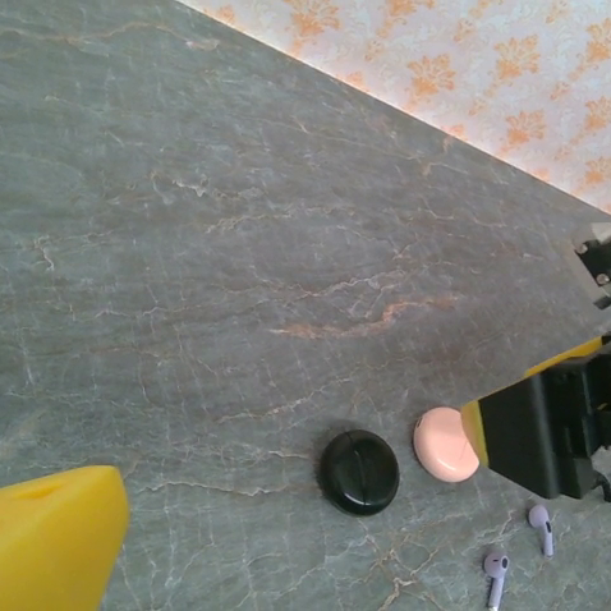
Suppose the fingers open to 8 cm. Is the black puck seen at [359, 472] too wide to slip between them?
no
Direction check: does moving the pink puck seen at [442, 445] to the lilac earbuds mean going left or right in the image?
right
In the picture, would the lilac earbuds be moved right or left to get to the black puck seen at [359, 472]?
left
